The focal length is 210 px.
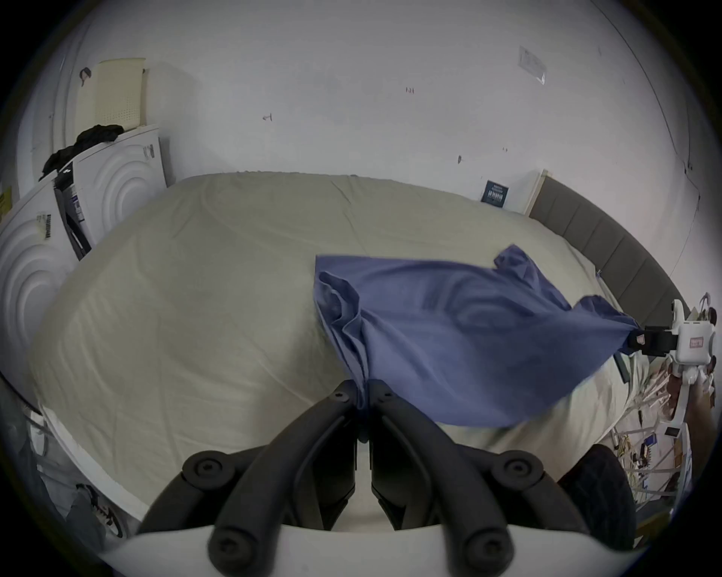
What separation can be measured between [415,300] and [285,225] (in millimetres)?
330

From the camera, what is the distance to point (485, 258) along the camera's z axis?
487 millimetres

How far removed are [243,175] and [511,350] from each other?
1047 millimetres

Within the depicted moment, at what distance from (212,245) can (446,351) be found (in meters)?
0.461

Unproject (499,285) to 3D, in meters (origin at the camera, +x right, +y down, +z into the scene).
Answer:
(0.274, -0.008, 0.365)

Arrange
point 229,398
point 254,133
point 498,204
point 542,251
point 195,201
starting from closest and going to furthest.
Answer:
point 229,398 < point 195,201 < point 542,251 < point 254,133 < point 498,204

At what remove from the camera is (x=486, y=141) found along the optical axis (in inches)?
33.07

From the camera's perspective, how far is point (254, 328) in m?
0.258

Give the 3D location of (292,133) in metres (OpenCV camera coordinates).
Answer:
(-0.322, -0.731, 0.796)

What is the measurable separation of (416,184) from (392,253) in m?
0.784

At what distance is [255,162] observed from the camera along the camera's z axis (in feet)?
2.825

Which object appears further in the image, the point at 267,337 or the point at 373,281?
the point at 373,281

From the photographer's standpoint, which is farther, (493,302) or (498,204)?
(498,204)

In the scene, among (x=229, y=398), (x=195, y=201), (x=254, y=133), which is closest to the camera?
(x=229, y=398)

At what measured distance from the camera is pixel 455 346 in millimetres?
263

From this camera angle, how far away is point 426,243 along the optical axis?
0.483 metres

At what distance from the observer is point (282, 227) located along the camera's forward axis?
44.5 cm

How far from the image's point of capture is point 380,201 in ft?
2.136

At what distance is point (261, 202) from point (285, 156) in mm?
523

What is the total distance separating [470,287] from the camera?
0.345 metres

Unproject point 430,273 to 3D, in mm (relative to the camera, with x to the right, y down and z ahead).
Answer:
(122, -28, 365)

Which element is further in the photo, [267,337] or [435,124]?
[435,124]

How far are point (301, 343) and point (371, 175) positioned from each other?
96.3 cm
